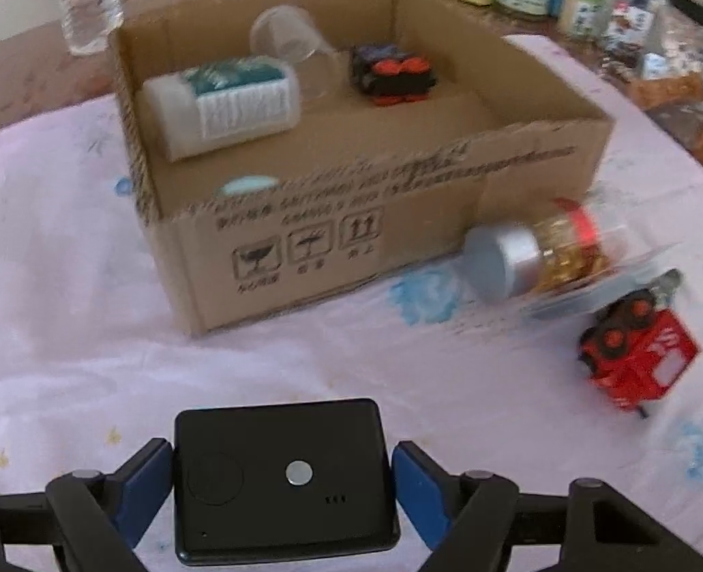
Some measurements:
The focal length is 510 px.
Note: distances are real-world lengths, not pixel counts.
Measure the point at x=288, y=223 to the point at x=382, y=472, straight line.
Approximately 0.104 metres.
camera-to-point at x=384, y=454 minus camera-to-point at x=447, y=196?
Approximately -0.086 metres.
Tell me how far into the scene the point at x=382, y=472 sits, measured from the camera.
Approximately 0.142 metres.
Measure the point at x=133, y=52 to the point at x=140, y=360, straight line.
Approximately 0.250 metres.
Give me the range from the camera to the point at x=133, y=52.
Approximately 0.330 metres.
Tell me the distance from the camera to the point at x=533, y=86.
Approximately 0.301 metres.
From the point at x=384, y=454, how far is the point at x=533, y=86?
Approximately 0.263 metres.
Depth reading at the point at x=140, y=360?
Approximately 0.217 metres.
